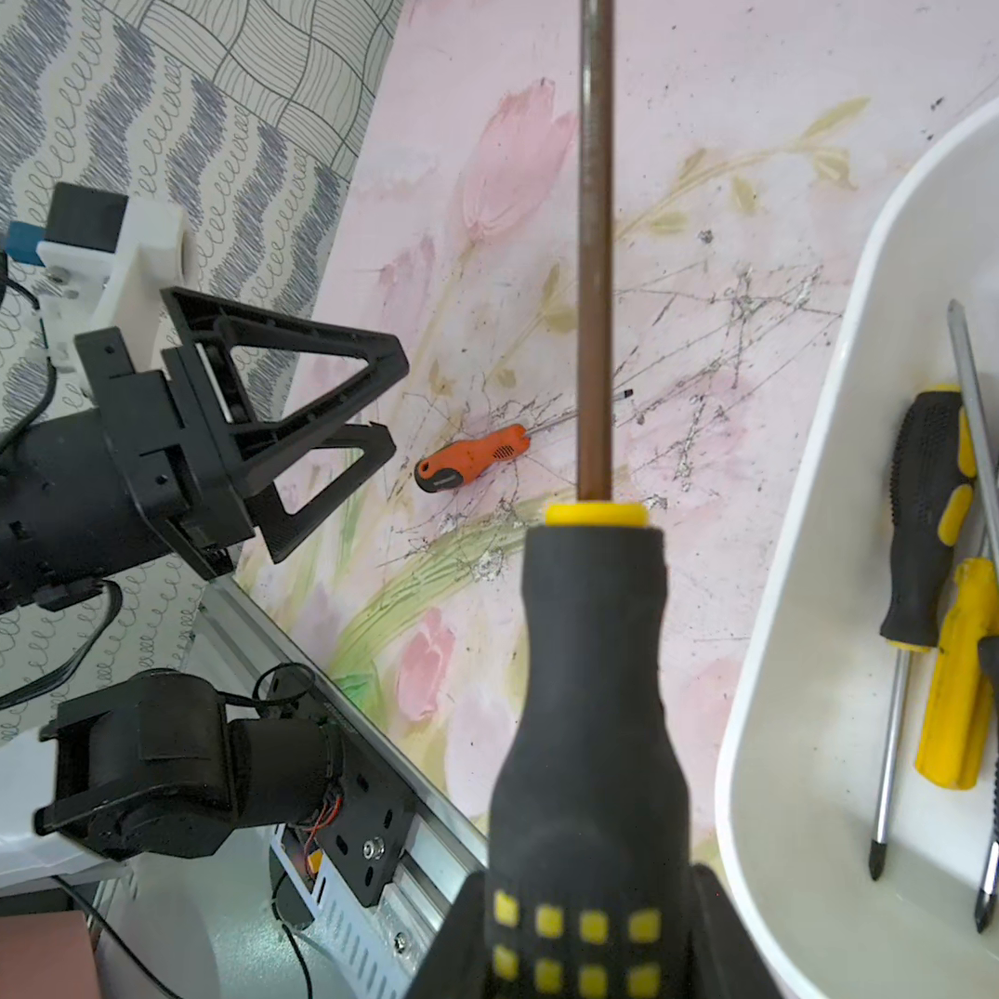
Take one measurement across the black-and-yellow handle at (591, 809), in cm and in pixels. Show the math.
True span ≈ 2.2 cm
Edge pixels: (491, 807), (688, 812)
Span in the image = √((688 − 491)² + (812 − 807)²) = 197 px
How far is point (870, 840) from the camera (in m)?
0.222
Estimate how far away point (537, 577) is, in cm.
7.6
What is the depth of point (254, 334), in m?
0.226
